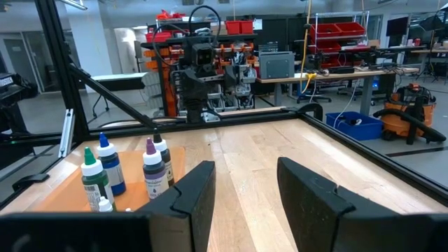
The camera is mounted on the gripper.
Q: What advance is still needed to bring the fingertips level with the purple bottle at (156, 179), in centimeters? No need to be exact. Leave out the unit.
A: 22
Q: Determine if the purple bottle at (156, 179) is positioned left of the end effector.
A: Yes
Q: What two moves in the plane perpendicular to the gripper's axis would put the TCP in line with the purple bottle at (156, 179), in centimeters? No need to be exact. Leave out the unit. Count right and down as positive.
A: (-12, 15)
